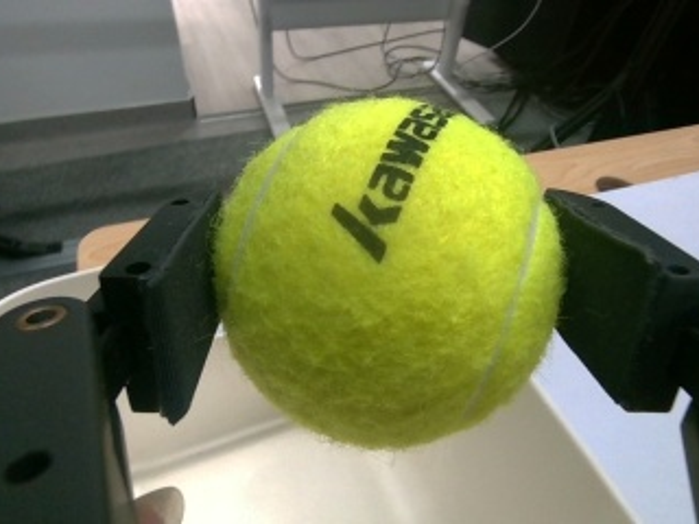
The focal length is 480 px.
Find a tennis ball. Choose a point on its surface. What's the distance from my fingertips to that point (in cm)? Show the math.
Where the fingertips would meet: pixel (372, 241), depth ≈ 10.8 cm
Tennis ball: pixel (387, 282), depth ≈ 7.7 cm
Ahead = object depth - fingertip depth = 7.7 - 10.8 = -3.1 cm
Right of the fingertips ≈ 0.1 cm
Down from the fingertips ≈ 0.8 cm
Distance = √(ahead² + right² + down²) = √((-3.1)² + 0.1² + 0.8²) = 3.2 cm
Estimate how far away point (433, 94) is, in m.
2.002
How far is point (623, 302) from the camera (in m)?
0.084
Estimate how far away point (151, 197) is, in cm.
145.1
